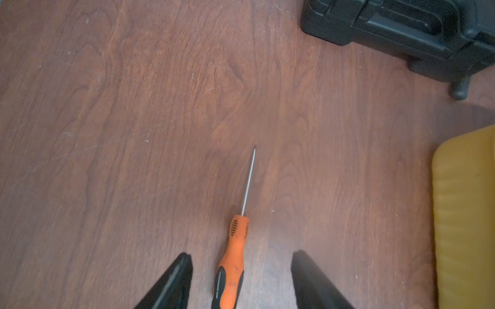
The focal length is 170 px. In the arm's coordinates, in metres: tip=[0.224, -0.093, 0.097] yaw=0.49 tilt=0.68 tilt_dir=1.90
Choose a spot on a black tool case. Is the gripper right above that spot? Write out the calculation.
Black tool case: pixel (402, 26)
Spot straight below the gripper: (234, 230)
Error right in the picture ~ 0.187 m
Error up in the picture ~ 0.205 m
Picture right, in the arm's axes = (cos(yaw), sin(yaw)) = (cos(0.49), sin(0.49)) = (0.882, 0.471)
Picture up, in the arm's axes = (-sin(yaw), cos(yaw)) = (-0.471, 0.882)
Move = error right * picture right + error up * picture up = 0.187 * (0.882, 0.471) + 0.205 * (-0.471, 0.882) = (0.068, 0.269) m
Goal = tip + move = (0.224, -0.093) + (0.068, 0.269) = (0.292, 0.176) m
Length of the move = sqrt(0.068**2 + 0.269**2) = 0.277 m
Lined up (within 0.02 m)? 0.277 >= 0.02, so no
